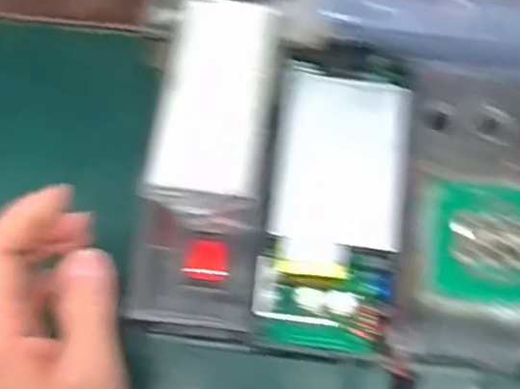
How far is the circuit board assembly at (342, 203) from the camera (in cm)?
35.0
